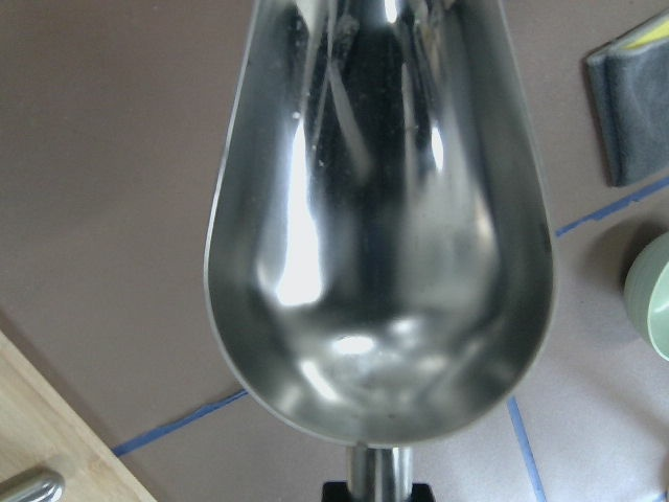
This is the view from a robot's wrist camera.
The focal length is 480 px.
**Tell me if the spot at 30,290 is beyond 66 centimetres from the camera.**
No

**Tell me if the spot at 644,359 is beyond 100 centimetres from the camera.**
No

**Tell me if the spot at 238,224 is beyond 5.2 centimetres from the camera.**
Yes

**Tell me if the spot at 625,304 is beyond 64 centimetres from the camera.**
No

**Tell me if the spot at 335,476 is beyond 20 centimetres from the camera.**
Yes

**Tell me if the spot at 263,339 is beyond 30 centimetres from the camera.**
No

